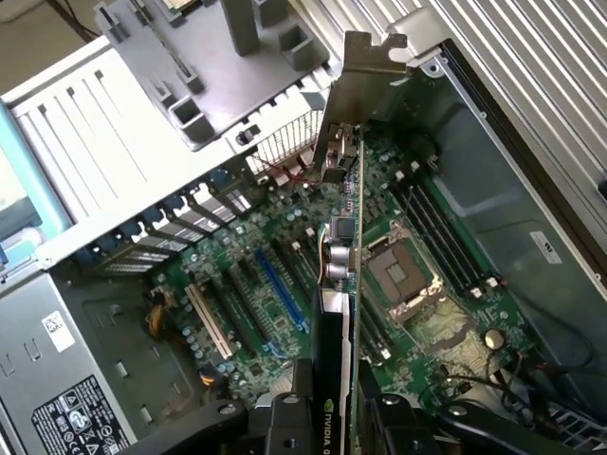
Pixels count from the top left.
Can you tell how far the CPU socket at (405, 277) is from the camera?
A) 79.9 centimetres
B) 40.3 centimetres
B)
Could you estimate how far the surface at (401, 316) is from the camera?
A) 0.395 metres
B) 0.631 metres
A)
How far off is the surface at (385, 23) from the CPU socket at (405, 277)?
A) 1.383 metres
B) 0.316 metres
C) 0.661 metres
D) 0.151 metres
B)
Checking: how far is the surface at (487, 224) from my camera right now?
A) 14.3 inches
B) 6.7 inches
A)
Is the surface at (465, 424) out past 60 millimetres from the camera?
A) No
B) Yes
B)
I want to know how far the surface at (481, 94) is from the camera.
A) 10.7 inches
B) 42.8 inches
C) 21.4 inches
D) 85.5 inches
A)
